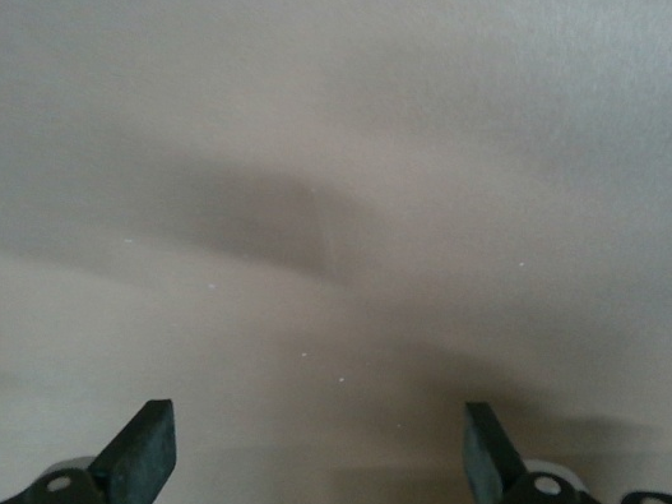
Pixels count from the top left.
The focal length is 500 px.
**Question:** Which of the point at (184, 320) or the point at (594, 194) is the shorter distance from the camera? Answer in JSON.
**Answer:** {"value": "point at (594, 194)"}

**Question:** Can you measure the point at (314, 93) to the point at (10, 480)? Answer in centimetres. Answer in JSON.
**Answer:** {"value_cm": 29.9}

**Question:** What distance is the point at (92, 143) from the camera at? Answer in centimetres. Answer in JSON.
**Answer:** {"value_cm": 20.4}

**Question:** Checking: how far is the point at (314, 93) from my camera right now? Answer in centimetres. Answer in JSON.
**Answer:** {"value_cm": 19.3}

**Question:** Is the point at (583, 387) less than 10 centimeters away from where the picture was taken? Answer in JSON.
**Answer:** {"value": false}

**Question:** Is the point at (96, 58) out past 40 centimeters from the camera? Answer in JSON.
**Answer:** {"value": false}

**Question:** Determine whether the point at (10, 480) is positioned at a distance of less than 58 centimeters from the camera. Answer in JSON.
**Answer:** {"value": true}

